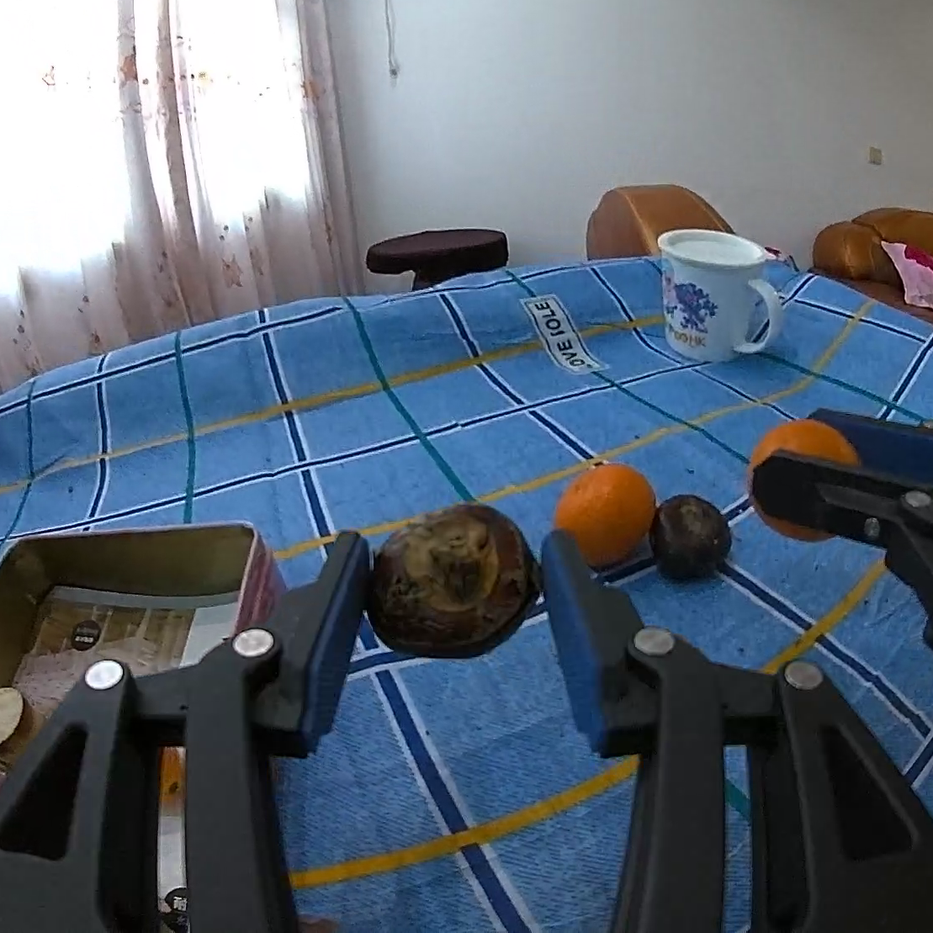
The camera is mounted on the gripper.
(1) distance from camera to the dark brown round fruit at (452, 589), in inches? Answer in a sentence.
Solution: The estimated depth of the dark brown round fruit at (452, 589) from the camera is 4.2 in.
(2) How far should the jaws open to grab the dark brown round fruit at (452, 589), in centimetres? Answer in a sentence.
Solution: The real width of the dark brown round fruit at (452, 589) is roughly 4.0 cm.
